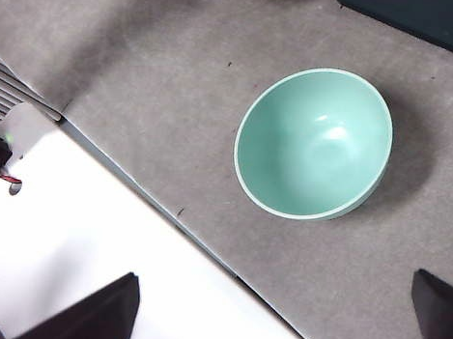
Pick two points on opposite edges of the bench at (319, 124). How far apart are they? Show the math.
Physical size: about 25.6 cm
Endpoints: (207, 252), (401, 33)
Size in the image = sqrt((401 - 207)^2 + (252 - 33)^2) = 293 px
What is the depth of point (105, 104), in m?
0.489
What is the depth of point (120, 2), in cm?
53.9
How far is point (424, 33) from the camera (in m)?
0.364
